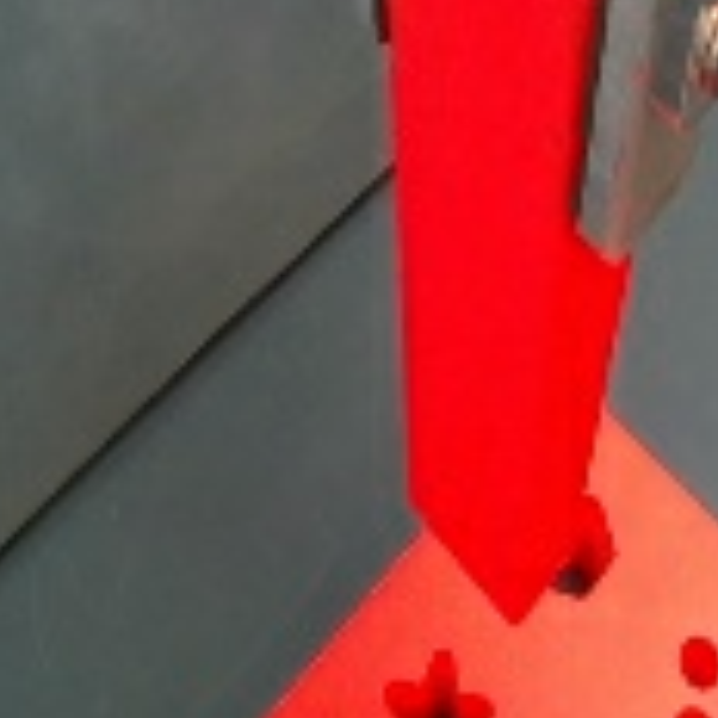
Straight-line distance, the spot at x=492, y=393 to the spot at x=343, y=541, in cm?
around 24.4 cm

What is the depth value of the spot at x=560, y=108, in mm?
around 125 mm

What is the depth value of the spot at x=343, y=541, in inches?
around 16.4 in

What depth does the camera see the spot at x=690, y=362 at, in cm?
around 44.2 cm

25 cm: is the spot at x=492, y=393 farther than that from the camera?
no

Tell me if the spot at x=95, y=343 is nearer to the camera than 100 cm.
yes

